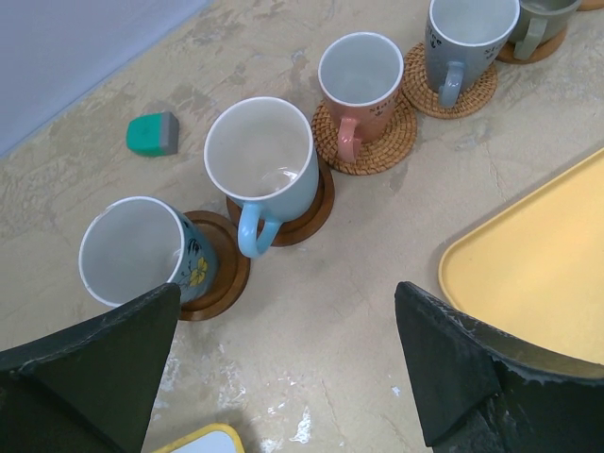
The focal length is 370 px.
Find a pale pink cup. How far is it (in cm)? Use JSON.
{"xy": [361, 66], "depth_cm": 32.4}
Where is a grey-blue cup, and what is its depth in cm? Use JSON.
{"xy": [468, 32], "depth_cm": 31.7}
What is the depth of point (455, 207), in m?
0.347
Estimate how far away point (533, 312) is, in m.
0.312
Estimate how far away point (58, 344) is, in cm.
8.3
